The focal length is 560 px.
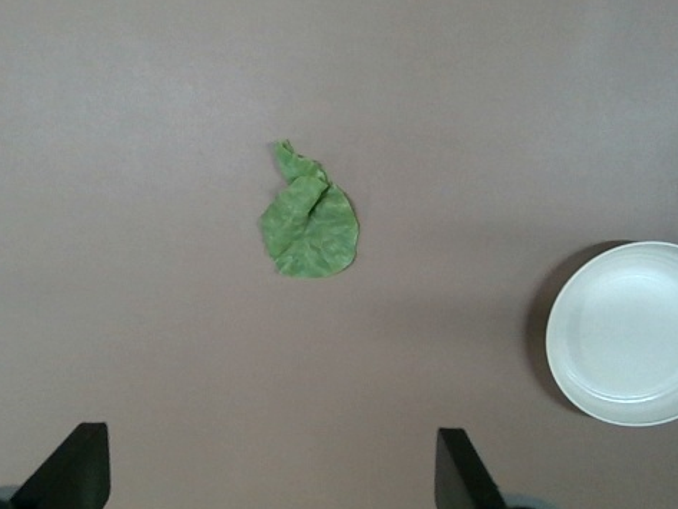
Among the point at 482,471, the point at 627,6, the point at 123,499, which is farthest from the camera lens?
the point at 123,499

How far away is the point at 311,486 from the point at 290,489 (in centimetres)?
2.5

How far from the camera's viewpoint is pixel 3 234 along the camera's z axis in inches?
23.40

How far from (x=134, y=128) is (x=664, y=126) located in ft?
1.805

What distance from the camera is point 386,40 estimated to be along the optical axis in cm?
56.4

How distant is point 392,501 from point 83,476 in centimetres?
57.7

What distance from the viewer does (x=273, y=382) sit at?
2.046ft

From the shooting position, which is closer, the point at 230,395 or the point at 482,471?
the point at 482,471

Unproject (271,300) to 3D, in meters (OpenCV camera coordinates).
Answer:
(-0.074, 0.050, 0.609)

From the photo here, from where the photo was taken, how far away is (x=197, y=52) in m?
0.564

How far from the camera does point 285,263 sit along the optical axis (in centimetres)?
59.9

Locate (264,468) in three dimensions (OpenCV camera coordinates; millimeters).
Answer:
(-87, 247, 640)

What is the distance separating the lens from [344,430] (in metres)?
0.633

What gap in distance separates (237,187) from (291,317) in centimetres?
15.4

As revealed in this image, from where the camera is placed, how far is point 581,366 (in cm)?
61.0

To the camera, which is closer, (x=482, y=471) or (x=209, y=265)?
(x=482, y=471)

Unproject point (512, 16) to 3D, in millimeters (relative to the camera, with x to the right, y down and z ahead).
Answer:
(174, -239, 561)

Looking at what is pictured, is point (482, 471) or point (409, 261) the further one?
point (409, 261)

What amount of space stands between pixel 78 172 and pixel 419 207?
0.369 m

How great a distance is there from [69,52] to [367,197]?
0.349 metres

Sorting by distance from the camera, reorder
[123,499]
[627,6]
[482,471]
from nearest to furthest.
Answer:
[482,471], [627,6], [123,499]

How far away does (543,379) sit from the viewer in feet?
2.047

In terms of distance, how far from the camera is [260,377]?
2.044 feet
